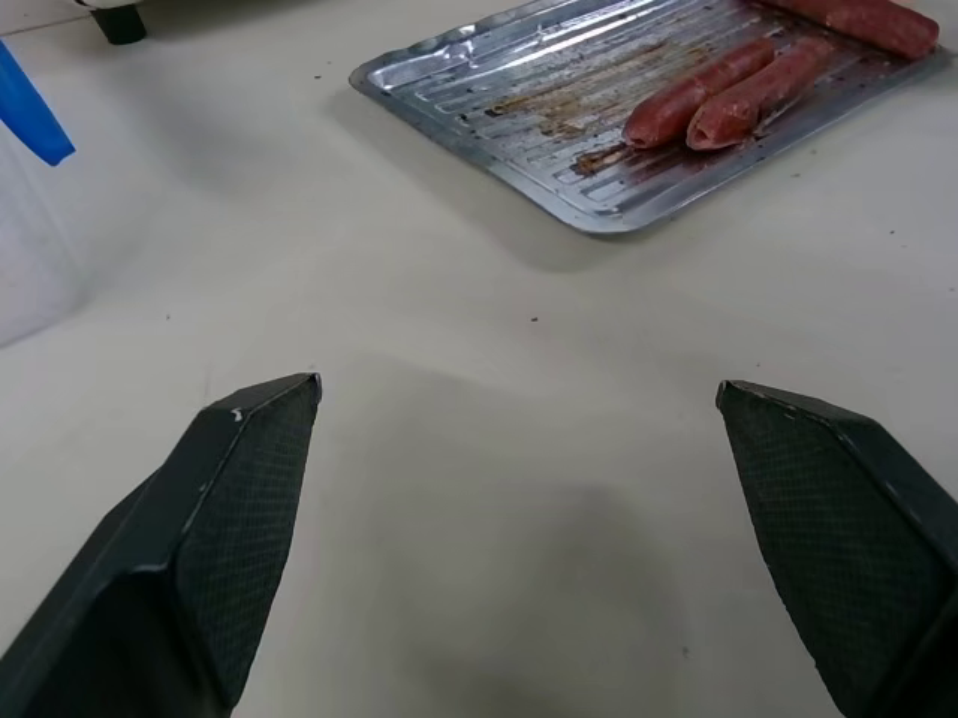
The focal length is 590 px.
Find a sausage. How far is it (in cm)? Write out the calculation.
Location: (726, 120)
Edge pixels: (749, 78), (773, 114)
Apparent span = √((773 − 749)² + (114 − 78)²) = 43 px
True span ≈ 1.5 cm
Depth = focal length × true span / apparent span = 590 × 1.5 / 43 = 20.6 cm
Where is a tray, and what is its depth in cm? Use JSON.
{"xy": [527, 90], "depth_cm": 22.8}
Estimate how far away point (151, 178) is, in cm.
19.6
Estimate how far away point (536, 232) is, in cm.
17.4
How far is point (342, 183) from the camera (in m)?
0.193
